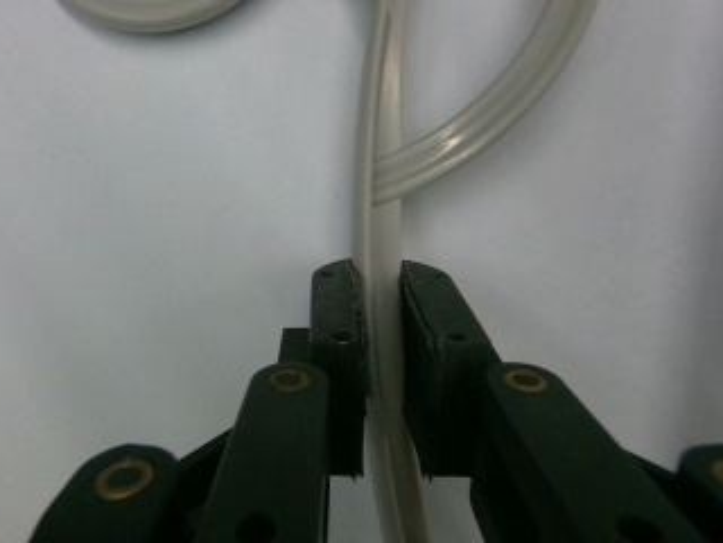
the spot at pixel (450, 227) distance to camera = 12 cm
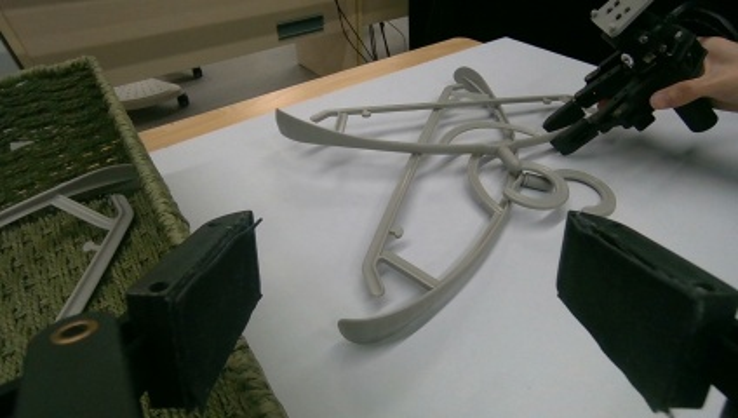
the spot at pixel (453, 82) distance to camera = 54 cm
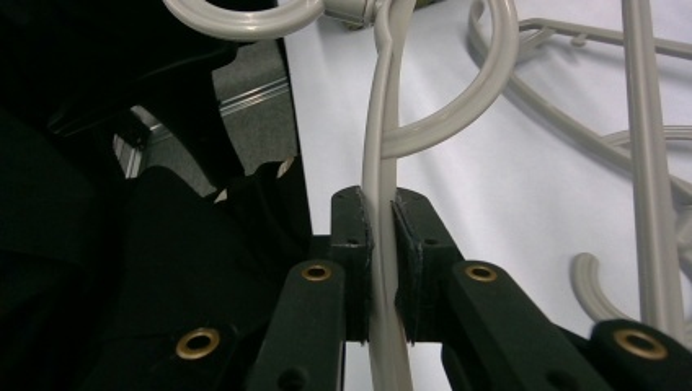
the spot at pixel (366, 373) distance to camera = 20 cm
